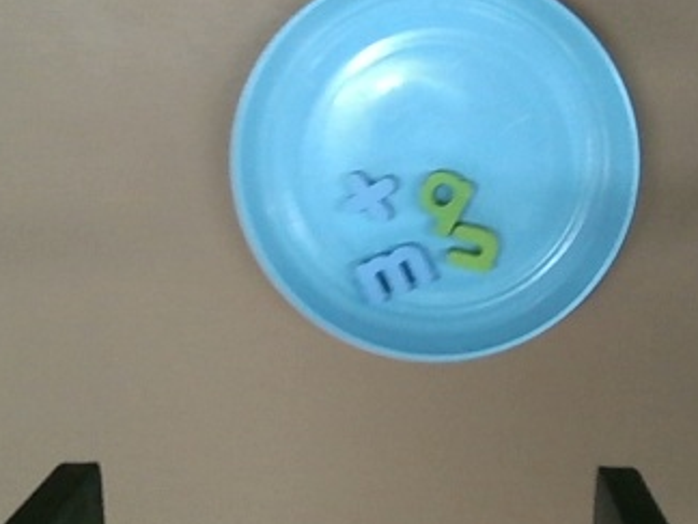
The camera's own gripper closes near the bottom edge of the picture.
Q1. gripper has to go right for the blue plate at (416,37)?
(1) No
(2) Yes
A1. 2

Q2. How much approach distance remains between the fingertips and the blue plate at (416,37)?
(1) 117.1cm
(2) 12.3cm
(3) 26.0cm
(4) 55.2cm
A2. 3

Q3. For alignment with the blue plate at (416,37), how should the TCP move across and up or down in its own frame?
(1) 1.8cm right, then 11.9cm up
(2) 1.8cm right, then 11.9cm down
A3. 1

